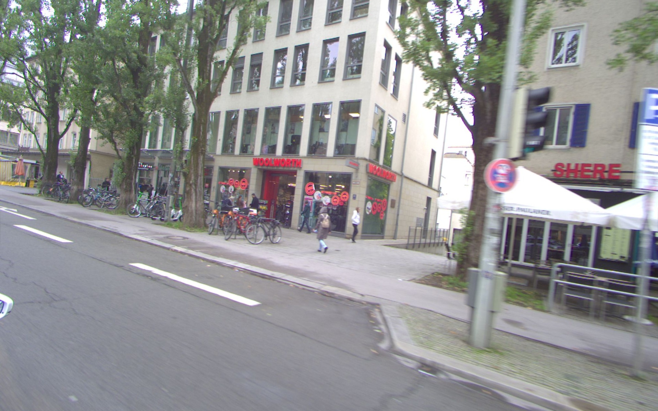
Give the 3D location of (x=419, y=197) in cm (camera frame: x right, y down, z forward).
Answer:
(692, -130, 2629)

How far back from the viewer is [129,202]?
17960 mm

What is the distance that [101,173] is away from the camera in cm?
3588

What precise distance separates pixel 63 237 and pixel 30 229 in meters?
1.26

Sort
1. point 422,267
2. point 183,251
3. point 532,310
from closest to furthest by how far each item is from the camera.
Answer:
point 532,310
point 183,251
point 422,267

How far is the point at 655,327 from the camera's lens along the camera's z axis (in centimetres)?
667

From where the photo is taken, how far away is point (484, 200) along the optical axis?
8.50m

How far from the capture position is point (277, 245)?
12.5 metres

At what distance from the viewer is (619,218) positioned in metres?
7.68

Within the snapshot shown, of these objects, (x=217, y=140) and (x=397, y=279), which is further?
(x=217, y=140)

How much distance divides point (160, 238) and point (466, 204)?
9.34 meters

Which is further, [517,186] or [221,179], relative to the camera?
[221,179]

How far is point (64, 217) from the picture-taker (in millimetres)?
13435

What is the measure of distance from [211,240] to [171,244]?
167 cm

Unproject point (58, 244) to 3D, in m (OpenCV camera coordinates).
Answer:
(-6.38, 0.67, 7.93)

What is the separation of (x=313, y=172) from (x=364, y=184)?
3.56 metres

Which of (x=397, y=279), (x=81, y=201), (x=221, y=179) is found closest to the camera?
(x=397, y=279)

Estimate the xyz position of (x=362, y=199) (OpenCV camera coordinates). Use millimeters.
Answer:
(1724, -782, 18267)

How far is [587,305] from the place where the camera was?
302 inches

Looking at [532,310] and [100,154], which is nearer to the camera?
[532,310]

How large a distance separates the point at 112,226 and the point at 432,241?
20.2 m

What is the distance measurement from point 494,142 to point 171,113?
1368 cm

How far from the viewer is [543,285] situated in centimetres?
1007
